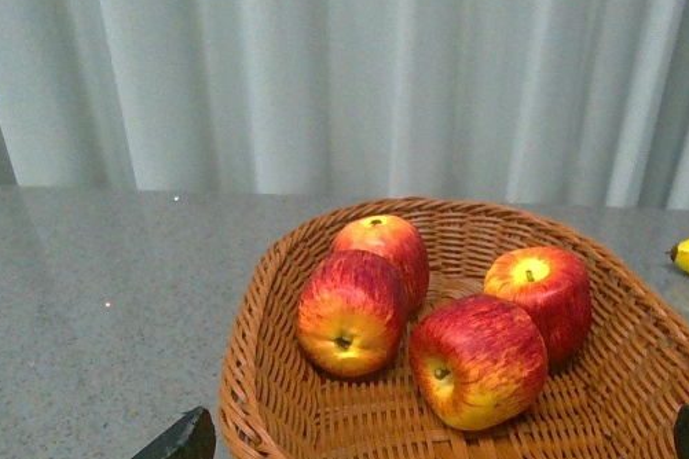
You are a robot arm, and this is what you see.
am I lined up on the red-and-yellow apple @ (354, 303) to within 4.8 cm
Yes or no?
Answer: No
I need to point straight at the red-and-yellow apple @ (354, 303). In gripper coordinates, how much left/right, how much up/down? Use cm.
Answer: left: 2.6, down: 8.1
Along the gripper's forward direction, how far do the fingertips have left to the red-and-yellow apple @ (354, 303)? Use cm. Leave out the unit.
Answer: 18.1
